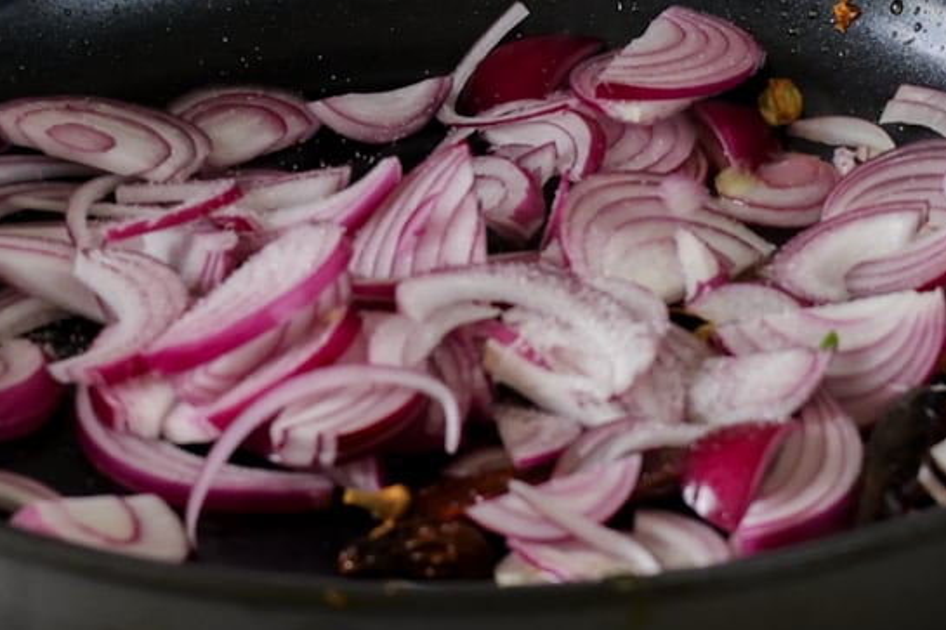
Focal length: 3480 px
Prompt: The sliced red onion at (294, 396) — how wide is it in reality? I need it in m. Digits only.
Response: 0.018

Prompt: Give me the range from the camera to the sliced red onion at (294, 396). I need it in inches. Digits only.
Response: 25.6

